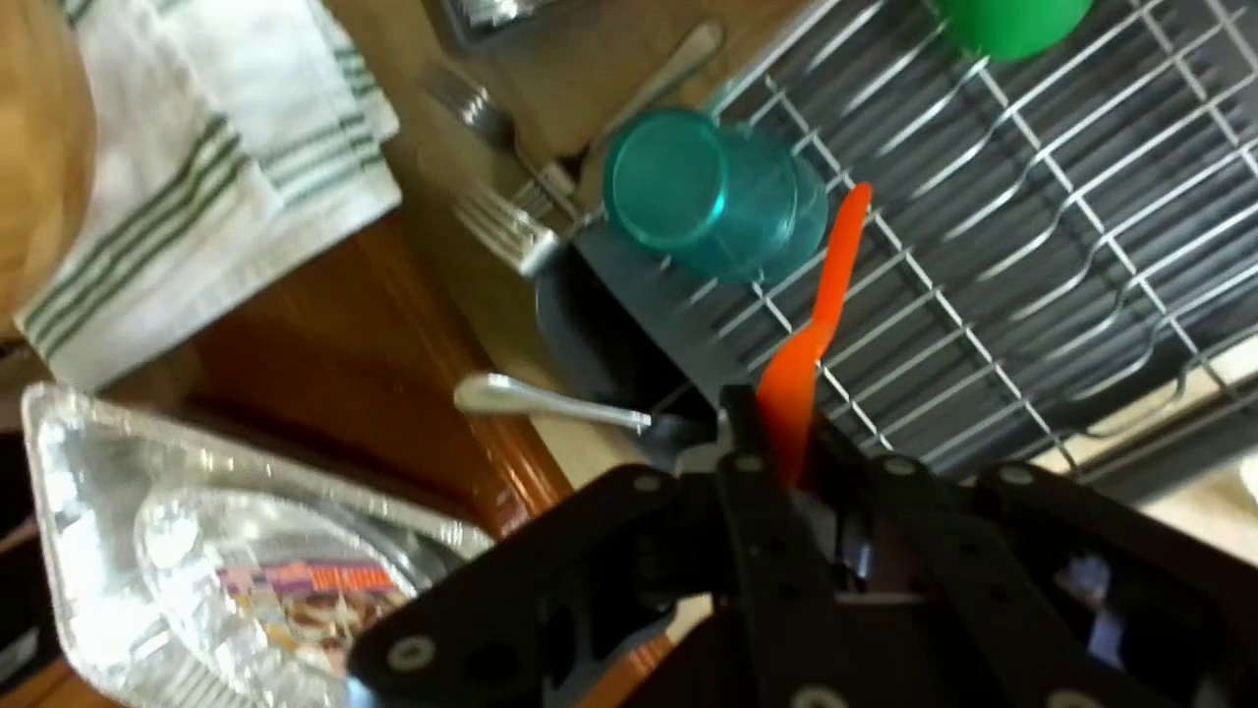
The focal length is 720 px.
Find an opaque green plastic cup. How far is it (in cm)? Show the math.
Position in the image: (1006, 30)
Endpoints: (946, 30), (1072, 30)
Size in the image = 1072 - 946 = 126 px
Physical size ≈ 6.0 cm
Distance from the camera = focal length × physical size / size in the image = 720 × 6.0 / 126 = 34.3 cm
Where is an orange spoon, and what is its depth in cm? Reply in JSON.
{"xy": [788, 382], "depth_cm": 16.6}
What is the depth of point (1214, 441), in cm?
39.4
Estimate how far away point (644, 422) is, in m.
0.422
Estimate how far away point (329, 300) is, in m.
0.440
